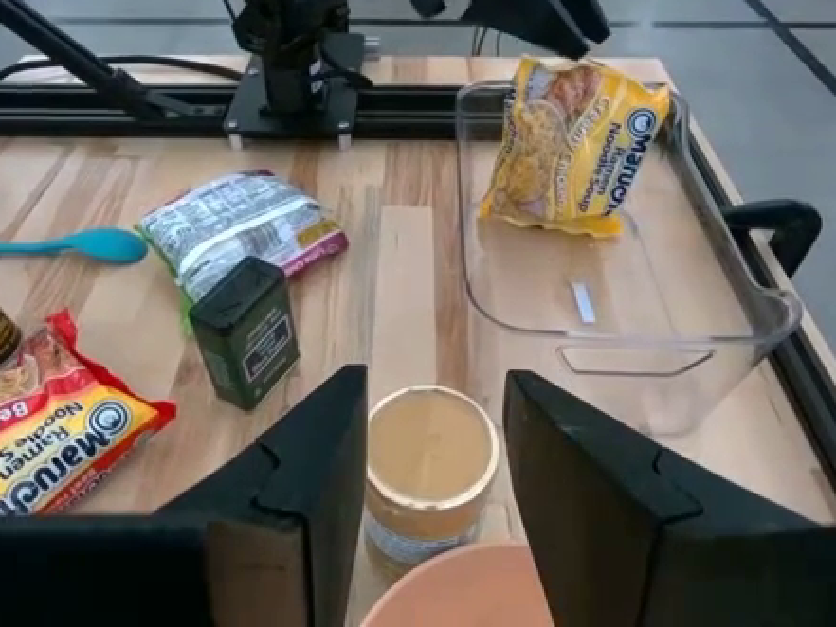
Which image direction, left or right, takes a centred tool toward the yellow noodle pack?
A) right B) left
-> A
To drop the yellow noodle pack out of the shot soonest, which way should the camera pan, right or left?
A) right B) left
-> B
